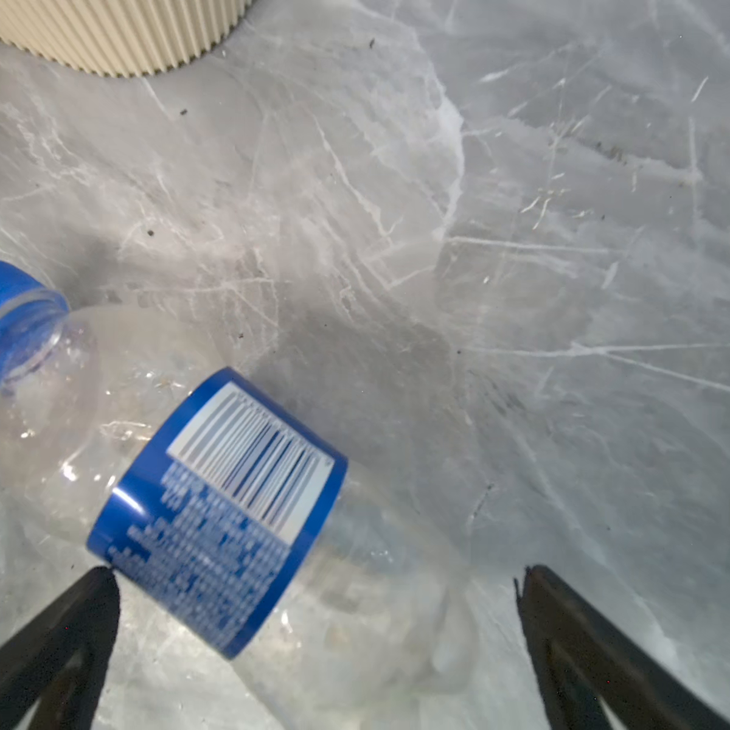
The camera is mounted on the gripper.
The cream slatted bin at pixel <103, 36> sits 6.6 inches from the gripper's fingertips.
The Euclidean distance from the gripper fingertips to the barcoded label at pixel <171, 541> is 1.3 inches.
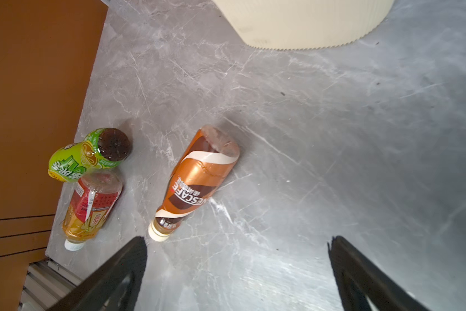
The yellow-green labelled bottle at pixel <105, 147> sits 12.0 inches from the gripper's fingertips.
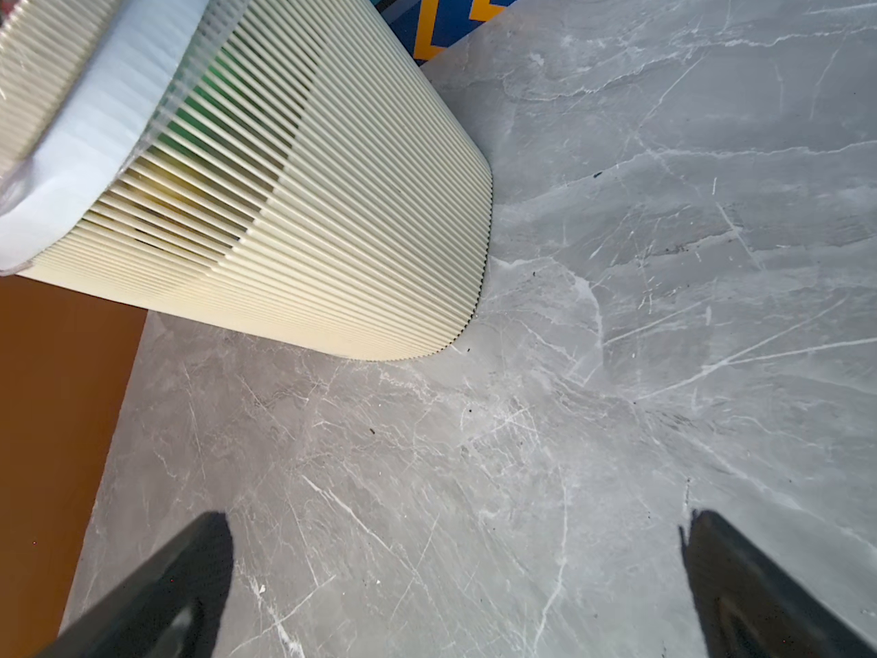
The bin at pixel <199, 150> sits 7.1 inches from the gripper's fingertips.
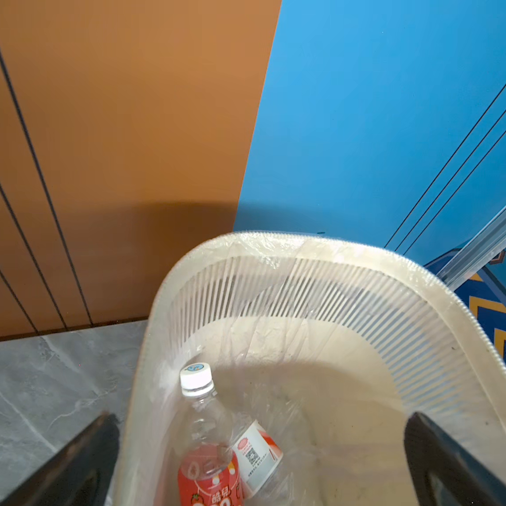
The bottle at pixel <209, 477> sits 9.2 inches from the gripper's fingertips.
